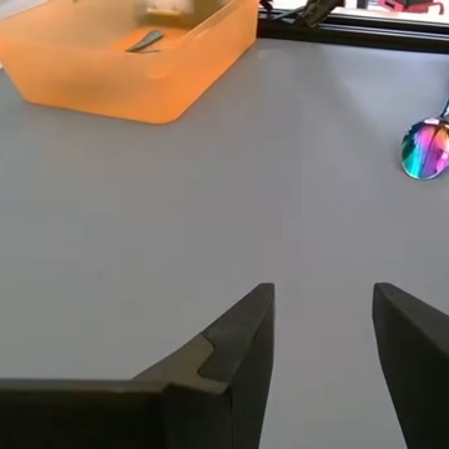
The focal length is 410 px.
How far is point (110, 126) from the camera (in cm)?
36.3
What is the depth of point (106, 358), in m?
0.204
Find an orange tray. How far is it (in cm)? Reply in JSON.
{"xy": [122, 91], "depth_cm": 33.4}
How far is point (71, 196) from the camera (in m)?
0.294
